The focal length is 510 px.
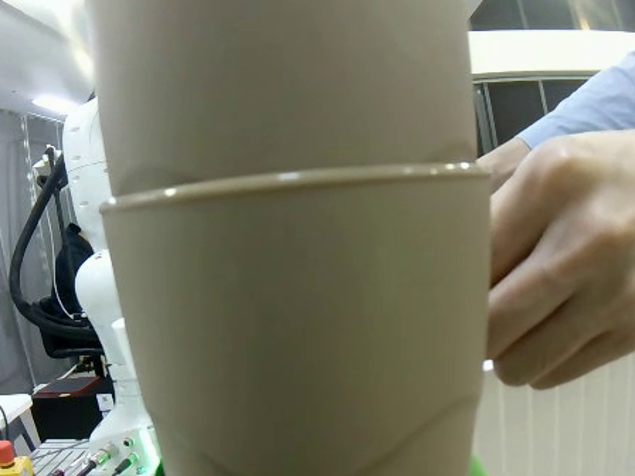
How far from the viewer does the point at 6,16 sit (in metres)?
2.775

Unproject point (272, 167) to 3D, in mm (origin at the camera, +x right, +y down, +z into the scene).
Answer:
(-6, -9, 66)

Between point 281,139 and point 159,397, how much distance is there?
4.6 centimetres

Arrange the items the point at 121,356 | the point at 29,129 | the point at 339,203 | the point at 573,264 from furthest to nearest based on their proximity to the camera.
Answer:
the point at 29,129
the point at 121,356
the point at 573,264
the point at 339,203

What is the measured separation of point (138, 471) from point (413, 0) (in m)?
0.878

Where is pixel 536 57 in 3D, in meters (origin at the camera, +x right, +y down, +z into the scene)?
(2.659, -2.223, 5.513)

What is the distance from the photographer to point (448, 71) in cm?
7.5

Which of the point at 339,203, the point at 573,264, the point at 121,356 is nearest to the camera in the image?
the point at 339,203

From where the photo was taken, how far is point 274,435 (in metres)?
0.071

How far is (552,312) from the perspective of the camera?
0.486 ft

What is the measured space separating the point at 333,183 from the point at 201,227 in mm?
18

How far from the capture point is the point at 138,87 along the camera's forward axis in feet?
0.226

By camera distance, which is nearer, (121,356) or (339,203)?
(339,203)

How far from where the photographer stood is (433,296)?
0.237 feet

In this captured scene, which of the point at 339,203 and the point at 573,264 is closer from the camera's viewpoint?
the point at 339,203

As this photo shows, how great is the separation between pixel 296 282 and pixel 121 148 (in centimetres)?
3.5

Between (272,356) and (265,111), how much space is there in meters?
0.033

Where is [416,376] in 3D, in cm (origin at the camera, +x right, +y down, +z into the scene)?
(1.5, 2.0, 7.3)

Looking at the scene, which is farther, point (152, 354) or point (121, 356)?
point (121, 356)

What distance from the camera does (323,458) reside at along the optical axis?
72mm

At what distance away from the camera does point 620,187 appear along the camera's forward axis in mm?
137

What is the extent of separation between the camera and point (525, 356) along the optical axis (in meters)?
0.155

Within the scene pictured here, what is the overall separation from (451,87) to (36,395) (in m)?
2.678
